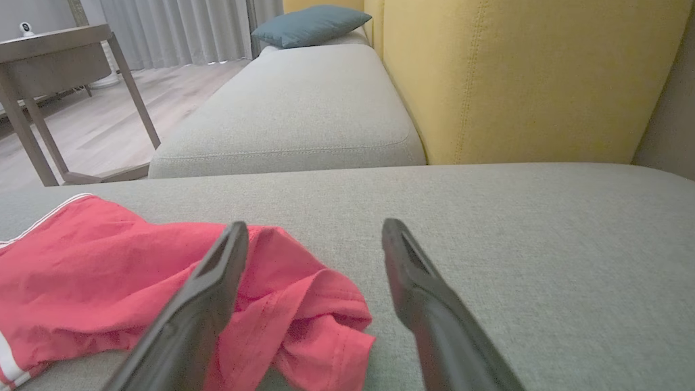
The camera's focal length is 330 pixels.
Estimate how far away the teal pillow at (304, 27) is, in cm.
167.5
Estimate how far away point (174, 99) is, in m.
2.470
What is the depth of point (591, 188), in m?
0.360
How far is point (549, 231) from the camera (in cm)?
29.7
